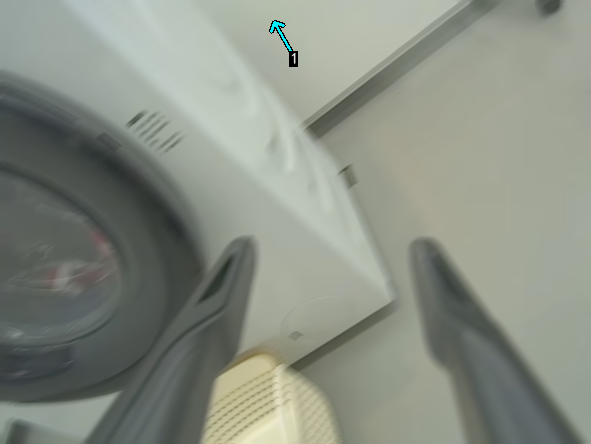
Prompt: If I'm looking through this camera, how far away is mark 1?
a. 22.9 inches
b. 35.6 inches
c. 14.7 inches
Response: b. 35.6 inches

